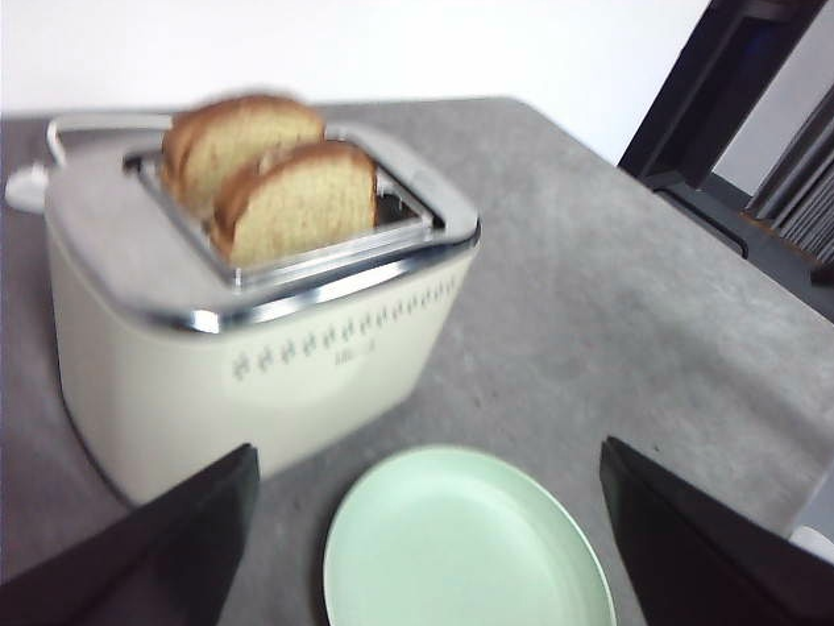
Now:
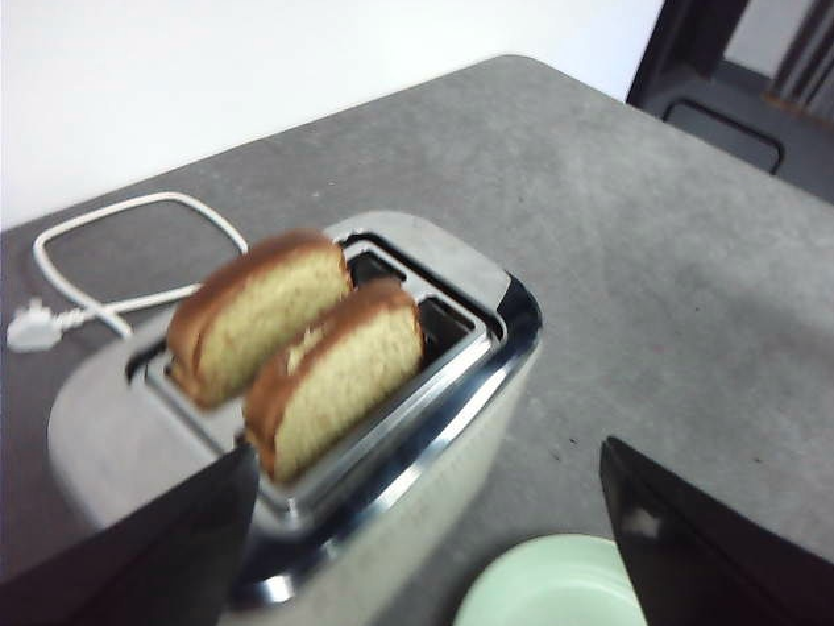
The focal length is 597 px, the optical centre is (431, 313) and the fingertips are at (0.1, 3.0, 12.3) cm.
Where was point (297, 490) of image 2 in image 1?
[244, 268]
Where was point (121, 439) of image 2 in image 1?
[108, 199]
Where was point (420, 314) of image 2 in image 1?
[379, 198]
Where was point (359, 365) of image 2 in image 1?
[318, 202]
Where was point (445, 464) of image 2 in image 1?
[373, 307]
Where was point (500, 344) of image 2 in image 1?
[440, 240]
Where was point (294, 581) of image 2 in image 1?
[221, 321]
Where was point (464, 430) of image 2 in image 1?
[394, 282]
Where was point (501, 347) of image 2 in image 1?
[440, 243]
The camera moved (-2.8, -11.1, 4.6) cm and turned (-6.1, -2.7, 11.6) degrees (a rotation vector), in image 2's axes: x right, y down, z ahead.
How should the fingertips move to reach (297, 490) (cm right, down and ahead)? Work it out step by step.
In image 1: (244, 268)
Lens distortion: small
Corrected for the turn = (244, 268) rotated by (6.1, 2.7, -11.6) degrees = (261, 241)
Disparity in y = 241 − 490 = -249 px
Pixels from centre = 241 − 313 = -72 px
Depth = (focal length × move down − pixels from centre × move ahead) / disparity = (597 × (-11.1) − (-72) × 4.6) / (-249) = (-6626.7 − (-331.2)) / (-249) = -6295.5 / (-249) = 25.3 cm
Right of the camera = (x − centre x) × depth / focal length = (297 − 431) × 25.3 / 597 = -5.7 cm
Down from the camera = (y − centre y) × depth / focal length = (490 − 313) × 25.3 / 597 = 7.5 cm
From the fingertips = (right, down, depth) − fingertips = (-5.7, 7.5, 25.3) − (0.1, 3.0, 12.3) = (-5.8, 4.5, 13.0) cm
Between the fingers? no
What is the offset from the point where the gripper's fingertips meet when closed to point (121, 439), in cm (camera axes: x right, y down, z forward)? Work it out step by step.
In image 1: (108, 199)
Lens distortion: small
Corrected for the turn = (108, 199) rotated by (6.1, 2.7, -11.6) degrees = (115, 201)
Disparity in y = 201 − 439 = -238 px
Pixels from centre = 201 − 313 = -112 px
Depth = (focal length × move down − pixels from centre × move ahead) / disparity = (597 × (-11.1) − (-112) × 4.6) / (-238) = (-6626.7 − (-515.2)) / (-238) = -6111.5 / (-238) = 25.7 cm
Right of the camera = (x − centre x) × depth / focal length = (121 − 431) × 25.7 / 597 = -13.3 cm
Down from the camera = (y − centre y) × depth / focal length = (439 − 313) × 25.7 / 597 = 5.4 cm
From the fingertips = (right, down, depth) − fingertips = (-13.3, 5.4, 25.7) − (0.1, 3.0, 12.3) = (-13.4, 2.4, 13.4) cm
Between the fingers? no
